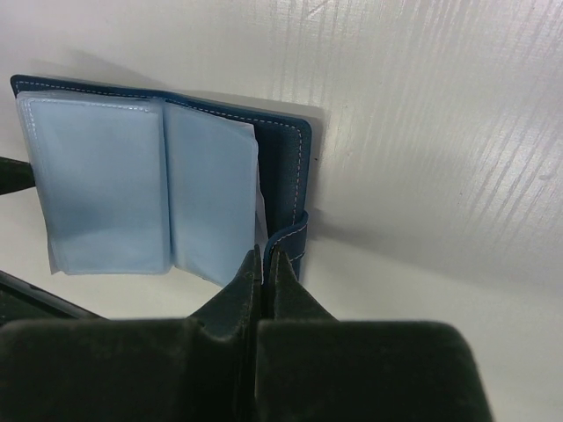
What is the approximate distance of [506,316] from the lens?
14.9cm

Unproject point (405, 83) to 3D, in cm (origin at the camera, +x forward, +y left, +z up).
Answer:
(12.3, -4.4, 4.6)

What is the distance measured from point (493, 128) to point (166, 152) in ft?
0.437

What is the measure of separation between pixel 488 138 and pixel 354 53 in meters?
0.057

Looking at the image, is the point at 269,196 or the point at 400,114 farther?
the point at 269,196

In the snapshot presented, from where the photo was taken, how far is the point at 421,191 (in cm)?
13.8

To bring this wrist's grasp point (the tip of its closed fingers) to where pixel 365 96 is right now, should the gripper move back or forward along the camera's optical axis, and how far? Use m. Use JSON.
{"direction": "back", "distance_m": 0.019}

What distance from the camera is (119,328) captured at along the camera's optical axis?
34 millimetres

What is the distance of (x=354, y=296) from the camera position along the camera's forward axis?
17.5cm

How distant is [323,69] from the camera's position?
0.431ft

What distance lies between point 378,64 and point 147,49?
4.06 inches

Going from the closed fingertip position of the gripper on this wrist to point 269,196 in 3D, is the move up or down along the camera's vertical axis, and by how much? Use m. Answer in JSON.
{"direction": "up", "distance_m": 0.027}

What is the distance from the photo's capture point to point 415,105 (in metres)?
0.125

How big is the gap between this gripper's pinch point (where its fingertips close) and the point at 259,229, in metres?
0.021

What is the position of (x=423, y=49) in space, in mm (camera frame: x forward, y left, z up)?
(117, -48, 56)

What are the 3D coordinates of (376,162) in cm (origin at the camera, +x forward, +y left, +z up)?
(14.0, -3.8, 2.1)

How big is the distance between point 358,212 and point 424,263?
0.121ft

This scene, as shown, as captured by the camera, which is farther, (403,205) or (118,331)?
(403,205)

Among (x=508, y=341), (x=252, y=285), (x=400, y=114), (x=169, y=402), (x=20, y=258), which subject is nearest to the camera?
(x=169, y=402)

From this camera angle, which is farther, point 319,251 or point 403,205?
point 319,251

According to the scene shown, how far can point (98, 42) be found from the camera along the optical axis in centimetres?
16.3

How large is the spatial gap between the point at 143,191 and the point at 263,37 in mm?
88

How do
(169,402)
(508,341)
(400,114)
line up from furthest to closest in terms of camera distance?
(508,341) > (400,114) > (169,402)

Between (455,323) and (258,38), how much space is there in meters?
0.153

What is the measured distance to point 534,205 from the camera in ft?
0.412

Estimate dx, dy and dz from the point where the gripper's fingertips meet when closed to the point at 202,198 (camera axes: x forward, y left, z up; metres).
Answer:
(0.013, 0.032, 0.027)

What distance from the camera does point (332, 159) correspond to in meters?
0.146
